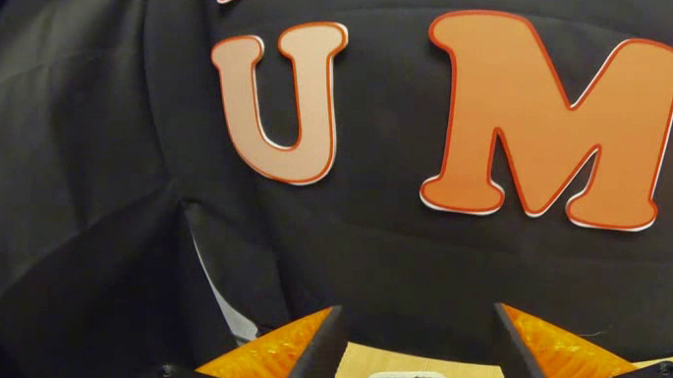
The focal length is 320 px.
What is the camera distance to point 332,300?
2.167ft

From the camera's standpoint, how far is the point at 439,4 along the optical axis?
0.323 m

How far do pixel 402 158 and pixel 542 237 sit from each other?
0.243m

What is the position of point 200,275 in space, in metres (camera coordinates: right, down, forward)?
(-0.419, 0.284, 0.851)

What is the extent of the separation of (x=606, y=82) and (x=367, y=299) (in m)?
0.594

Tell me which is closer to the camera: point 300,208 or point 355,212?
point 355,212

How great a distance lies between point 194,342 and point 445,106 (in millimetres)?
990

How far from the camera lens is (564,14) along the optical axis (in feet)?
0.812

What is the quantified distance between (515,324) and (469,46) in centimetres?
35.4

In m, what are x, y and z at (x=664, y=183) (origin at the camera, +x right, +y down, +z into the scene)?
(0.434, -0.008, 0.248)

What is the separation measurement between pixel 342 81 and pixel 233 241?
23.01 inches

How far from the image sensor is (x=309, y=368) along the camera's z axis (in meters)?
0.099

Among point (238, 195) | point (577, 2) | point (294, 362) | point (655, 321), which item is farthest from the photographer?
point (238, 195)

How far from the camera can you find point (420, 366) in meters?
0.530

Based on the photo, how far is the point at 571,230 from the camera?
1.127 ft

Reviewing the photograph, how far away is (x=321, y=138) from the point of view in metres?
0.494

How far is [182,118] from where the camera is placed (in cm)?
67.9

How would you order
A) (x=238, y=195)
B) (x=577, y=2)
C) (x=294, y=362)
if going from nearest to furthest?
(x=294, y=362) < (x=577, y=2) < (x=238, y=195)

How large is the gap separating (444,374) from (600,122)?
0.571 metres

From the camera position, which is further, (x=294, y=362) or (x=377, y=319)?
(x=377, y=319)

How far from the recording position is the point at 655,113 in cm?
22.5

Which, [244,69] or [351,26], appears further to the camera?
[244,69]

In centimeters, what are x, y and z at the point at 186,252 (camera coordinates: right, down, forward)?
(-43.1, 19.6, 79.7)
